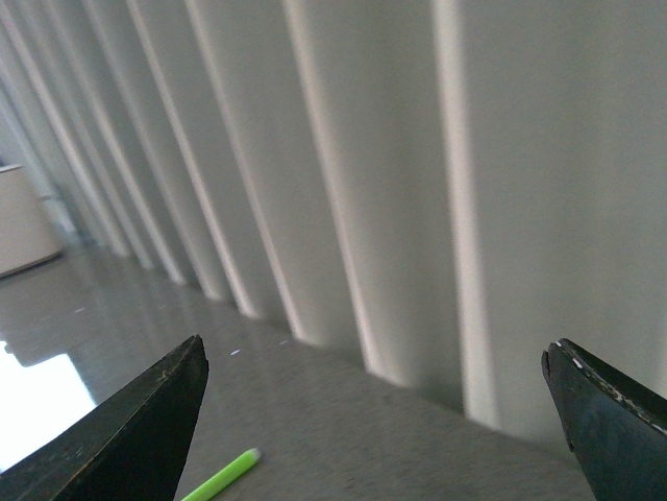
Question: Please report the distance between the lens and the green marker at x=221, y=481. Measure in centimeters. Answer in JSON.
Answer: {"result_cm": 42.3}

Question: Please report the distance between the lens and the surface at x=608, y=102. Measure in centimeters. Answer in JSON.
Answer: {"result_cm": 27.6}

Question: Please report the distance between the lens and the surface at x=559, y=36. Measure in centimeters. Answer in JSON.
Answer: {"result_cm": 26.1}

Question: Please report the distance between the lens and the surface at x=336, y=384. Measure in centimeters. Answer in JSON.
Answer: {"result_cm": 53.5}

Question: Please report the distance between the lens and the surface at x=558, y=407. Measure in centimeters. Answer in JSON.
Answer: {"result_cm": 9.3}

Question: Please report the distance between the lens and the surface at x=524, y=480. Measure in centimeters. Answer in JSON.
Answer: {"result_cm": 36.4}

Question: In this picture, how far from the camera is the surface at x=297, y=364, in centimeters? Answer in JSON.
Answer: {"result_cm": 59.1}

